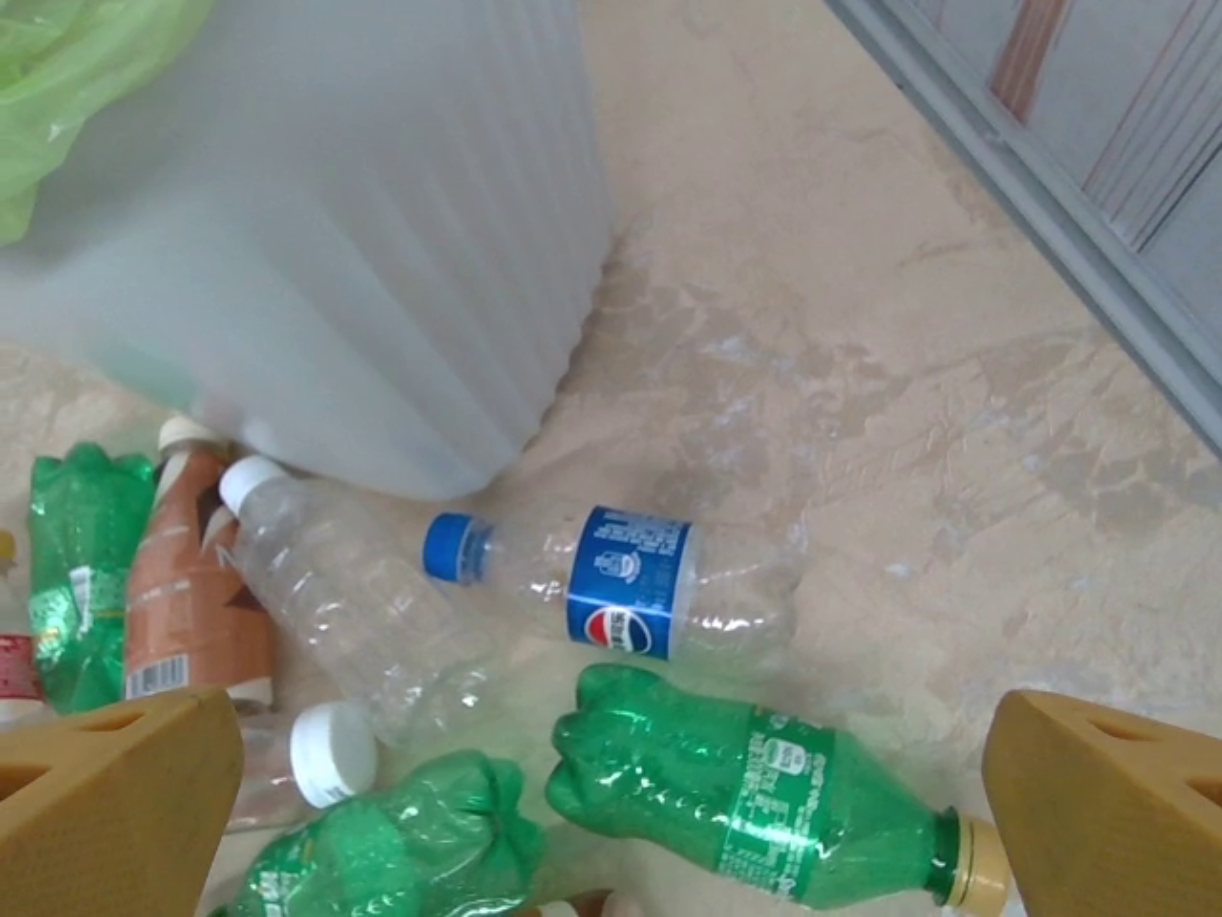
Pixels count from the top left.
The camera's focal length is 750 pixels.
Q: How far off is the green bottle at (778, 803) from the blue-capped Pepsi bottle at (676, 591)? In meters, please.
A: About 0.080 m.
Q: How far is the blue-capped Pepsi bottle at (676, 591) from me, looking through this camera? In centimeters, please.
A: 28.6 cm or so.
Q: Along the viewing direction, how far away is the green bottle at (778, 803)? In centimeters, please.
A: Roughly 25.0 cm.
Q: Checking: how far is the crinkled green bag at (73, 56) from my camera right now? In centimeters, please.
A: Around 10.5 cm.
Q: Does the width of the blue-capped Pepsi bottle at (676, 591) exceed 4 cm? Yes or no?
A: Yes
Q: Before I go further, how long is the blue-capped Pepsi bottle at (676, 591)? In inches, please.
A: I make the blue-capped Pepsi bottle at (676, 591) about 6.1 in.
